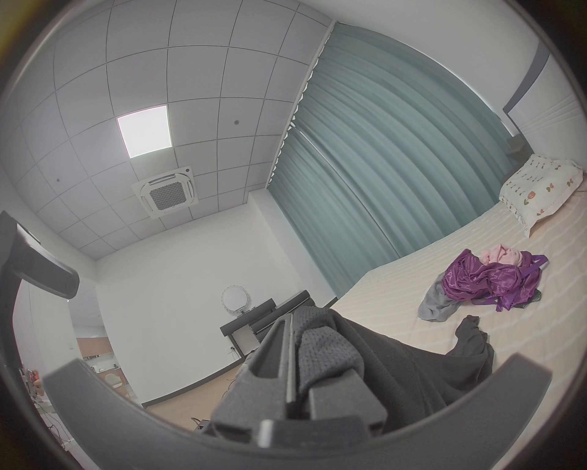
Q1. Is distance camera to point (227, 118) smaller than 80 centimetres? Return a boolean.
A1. False

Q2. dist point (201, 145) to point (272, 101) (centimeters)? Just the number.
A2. 115

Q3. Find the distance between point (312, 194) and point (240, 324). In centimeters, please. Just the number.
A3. 240

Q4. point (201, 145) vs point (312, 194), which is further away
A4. point (312, 194)

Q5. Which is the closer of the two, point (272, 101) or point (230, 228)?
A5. point (272, 101)

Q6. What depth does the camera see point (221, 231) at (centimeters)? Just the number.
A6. 318

